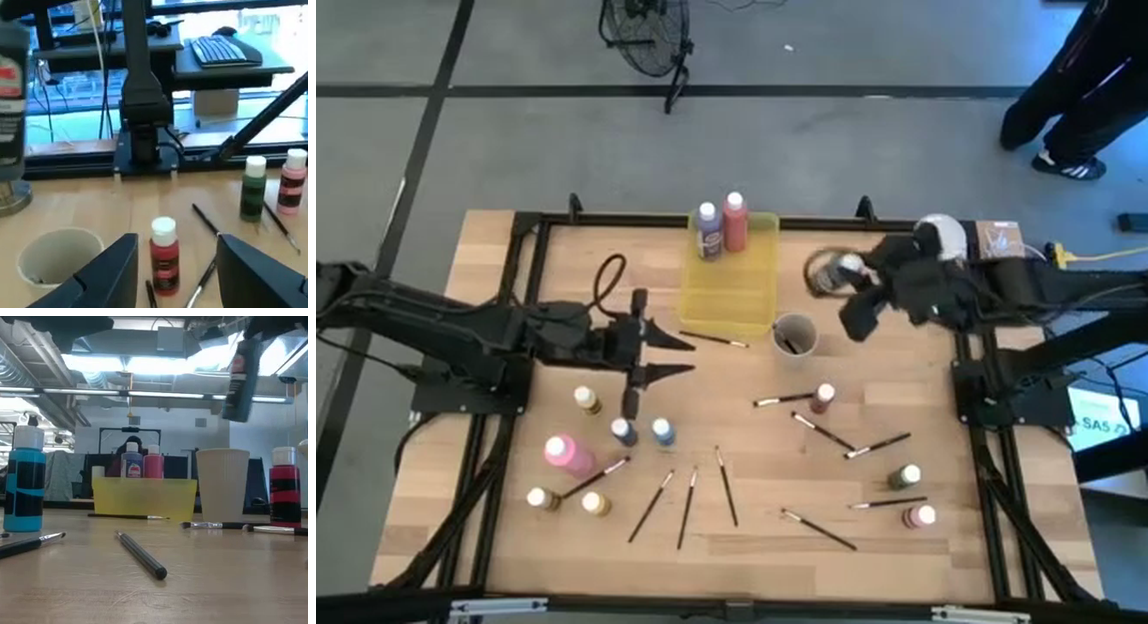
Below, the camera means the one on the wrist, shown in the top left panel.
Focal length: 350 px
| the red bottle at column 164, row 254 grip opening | 1.2 in |
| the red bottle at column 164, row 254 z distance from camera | 15.1 in |
